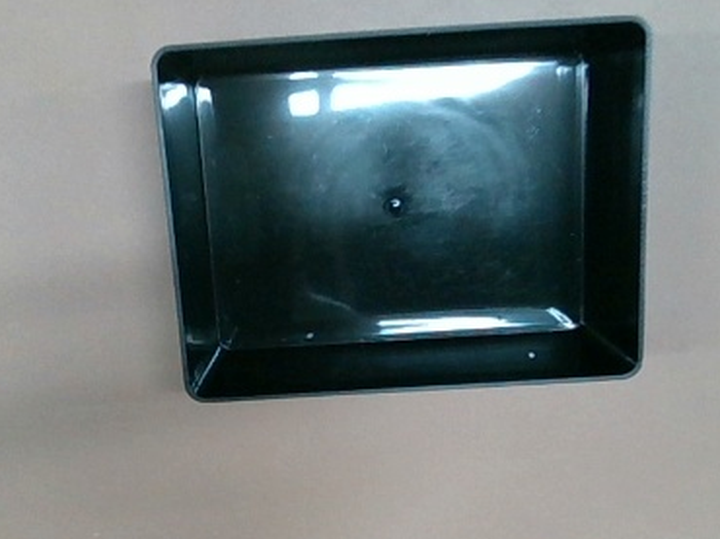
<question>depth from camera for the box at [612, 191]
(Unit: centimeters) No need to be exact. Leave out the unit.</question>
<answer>57</answer>
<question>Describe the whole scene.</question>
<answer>An empty black rectangular tray with rounded corners sits on a plain pinkish-beige surface. Its smooth inside is shiny, and there is a small round mark near the middle of its base. Nothing else is on the surface around it.</answer>
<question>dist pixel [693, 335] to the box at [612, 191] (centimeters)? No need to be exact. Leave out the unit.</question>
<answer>16</answer>
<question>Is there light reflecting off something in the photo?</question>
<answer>Yes, bright light is reflecting off the shiny inside of the container.</answer>
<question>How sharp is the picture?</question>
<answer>Slightly soft and grainy</answer>
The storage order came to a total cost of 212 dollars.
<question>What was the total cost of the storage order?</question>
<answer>212 dollars</answer>
